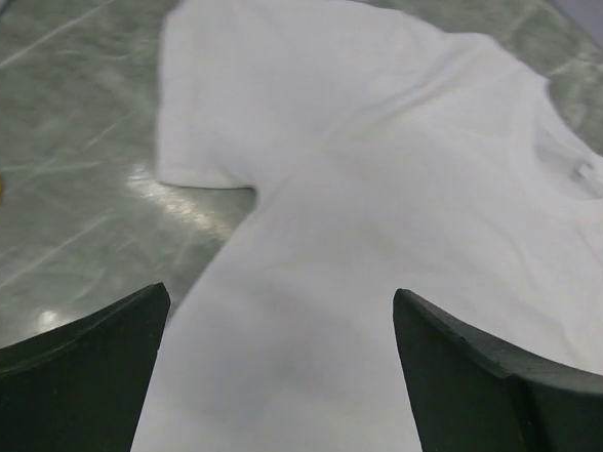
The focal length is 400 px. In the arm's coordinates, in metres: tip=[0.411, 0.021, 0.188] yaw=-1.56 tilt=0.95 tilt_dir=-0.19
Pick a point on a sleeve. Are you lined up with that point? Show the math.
Sleeve: at (263, 77)
Where the gripper would land if lowered vertically: (230, 280)
Offset right in the picture: about 0.022 m
Offset up in the picture: about 0.162 m
Picture right, in the arm's axes = (cos(yaw), sin(yaw)) = (cos(-1.56), sin(-1.56)) = (0.011, -1.000)
Picture up, in the arm's axes = (-sin(yaw), cos(yaw)) = (1.000, 0.011)
Move = offset right * picture right + offset up * picture up = 0.022 * (0.011, -1.000) + 0.162 * (1.000, 0.011) = (0.162, -0.020) m
Target = tip + move = (0.411, 0.021) + (0.162, -0.020) = (0.573, 0.001) m
Distance to move = sqrt(0.162^2 + (-0.020)^2) = 0.163 m
Lined up (within 0.02 m)? 0.163 >= 0.02, so no
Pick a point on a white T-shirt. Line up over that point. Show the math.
White T-shirt: at (411, 159)
Where the gripper would land if lowered vertically: (230, 280)
Offset right in the picture: about 0.154 m
Offset up in the picture: about 0.106 m
Picture right, in the arm's axes = (cos(yaw), sin(yaw)) = (cos(-1.56), sin(-1.56)) = (0.011, -1.000)
Picture up, in the arm's axes = (-sin(yaw), cos(yaw)) = (1.000, 0.011)
Move = offset right * picture right + offset up * picture up = 0.154 * (0.011, -1.000) + 0.106 * (1.000, 0.011) = (0.108, -0.153) m
Target = tip + move = (0.411, 0.021) + (0.108, -0.153) = (0.519, -0.132) m
Distance to move = sqrt(0.108^2 + (-0.153)^2) = 0.187 m
Lined up already (within 0.02 m)? 0.187 >= 0.02, so no
